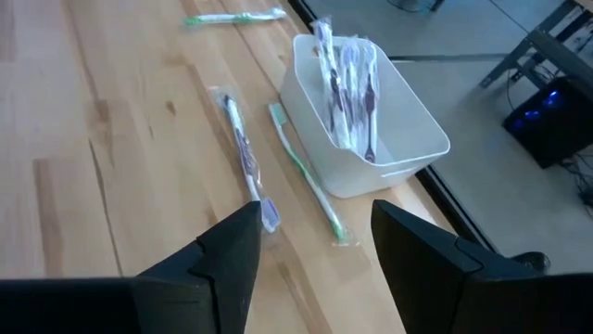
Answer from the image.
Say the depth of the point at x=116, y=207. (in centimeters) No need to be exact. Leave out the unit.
26

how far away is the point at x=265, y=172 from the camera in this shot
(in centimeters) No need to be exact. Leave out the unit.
33

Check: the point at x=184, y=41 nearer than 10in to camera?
No

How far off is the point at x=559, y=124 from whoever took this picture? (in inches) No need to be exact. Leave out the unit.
83

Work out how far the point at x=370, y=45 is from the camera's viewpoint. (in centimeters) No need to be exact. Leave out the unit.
40

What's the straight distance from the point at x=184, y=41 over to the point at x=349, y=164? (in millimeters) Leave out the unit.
288

